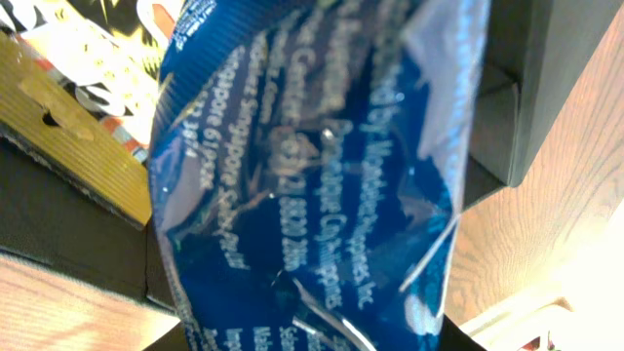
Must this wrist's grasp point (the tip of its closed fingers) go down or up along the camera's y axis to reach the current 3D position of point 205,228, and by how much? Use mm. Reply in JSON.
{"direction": "up", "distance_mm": 24}

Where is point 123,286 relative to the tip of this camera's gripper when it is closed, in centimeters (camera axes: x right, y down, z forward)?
(-7.5, 1.0, 2.9)

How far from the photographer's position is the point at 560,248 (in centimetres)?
62.5

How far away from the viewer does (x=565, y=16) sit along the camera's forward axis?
0.391 feet

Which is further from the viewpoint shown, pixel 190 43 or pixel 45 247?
pixel 45 247

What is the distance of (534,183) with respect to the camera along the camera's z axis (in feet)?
1.256

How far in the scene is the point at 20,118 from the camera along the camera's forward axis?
0.354 feet

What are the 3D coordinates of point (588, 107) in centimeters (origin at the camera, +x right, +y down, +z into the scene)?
(27.3, -6.8, 31.3)

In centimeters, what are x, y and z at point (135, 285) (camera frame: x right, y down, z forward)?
(-7.5, 4.5, 13.0)

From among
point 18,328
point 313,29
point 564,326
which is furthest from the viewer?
point 564,326

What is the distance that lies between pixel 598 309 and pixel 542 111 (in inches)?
44.13

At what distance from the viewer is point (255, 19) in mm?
61

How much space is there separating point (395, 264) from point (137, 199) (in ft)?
0.435

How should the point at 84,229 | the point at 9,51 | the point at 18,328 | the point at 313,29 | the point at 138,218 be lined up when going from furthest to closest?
the point at 18,328, the point at 138,218, the point at 84,229, the point at 9,51, the point at 313,29

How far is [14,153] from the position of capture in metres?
0.111

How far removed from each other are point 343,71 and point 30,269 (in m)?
0.245

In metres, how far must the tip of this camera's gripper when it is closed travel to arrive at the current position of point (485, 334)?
1.074

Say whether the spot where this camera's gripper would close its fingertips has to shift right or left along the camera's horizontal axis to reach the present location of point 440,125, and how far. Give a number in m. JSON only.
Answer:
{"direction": "right", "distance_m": 0.025}

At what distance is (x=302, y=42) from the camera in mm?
58

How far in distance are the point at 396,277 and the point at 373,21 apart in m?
0.047

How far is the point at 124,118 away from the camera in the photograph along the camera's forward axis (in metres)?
0.125

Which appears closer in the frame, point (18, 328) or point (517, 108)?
point (517, 108)

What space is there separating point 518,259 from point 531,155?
50.3 centimetres

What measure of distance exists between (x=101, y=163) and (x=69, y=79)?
3.6 cm

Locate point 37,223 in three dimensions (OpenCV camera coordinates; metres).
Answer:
(-0.093, 0.016, 0.105)

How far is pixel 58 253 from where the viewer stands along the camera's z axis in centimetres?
10.7

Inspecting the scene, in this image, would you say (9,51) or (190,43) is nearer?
(190,43)
